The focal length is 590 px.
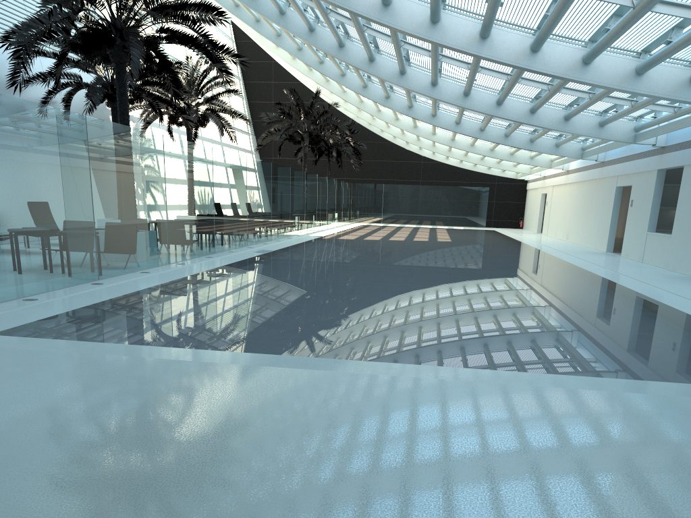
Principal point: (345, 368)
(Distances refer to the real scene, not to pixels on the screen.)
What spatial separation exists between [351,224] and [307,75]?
11003 mm

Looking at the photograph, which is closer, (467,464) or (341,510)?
(341,510)

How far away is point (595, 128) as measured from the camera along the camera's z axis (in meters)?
16.4

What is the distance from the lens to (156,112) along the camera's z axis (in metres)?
20.3

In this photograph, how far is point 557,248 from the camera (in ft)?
73.1

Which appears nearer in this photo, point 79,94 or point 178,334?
point 178,334

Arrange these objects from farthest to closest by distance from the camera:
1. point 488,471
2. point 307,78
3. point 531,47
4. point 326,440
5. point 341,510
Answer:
point 307,78 → point 531,47 → point 326,440 → point 488,471 → point 341,510

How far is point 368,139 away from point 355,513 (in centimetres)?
4130

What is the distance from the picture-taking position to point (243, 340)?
643 cm

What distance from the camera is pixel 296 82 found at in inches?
1590

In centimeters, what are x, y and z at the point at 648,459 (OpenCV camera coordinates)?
(186, 56, 361)

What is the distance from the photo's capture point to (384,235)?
28.1m

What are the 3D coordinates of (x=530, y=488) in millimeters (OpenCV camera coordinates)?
(1004, 652, 3189)

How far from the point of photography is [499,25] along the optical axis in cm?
1083

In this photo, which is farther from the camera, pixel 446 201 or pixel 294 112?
pixel 446 201

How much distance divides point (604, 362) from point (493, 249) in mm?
16153

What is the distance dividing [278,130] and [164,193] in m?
18.6

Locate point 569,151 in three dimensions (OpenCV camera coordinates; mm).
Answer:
(8438, -8165, 22124)

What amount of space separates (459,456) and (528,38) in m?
10.1

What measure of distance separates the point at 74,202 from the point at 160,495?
25.8 ft

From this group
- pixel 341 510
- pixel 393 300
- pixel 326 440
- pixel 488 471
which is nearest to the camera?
pixel 341 510

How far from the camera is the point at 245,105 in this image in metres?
40.5

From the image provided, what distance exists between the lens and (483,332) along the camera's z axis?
7.31 meters
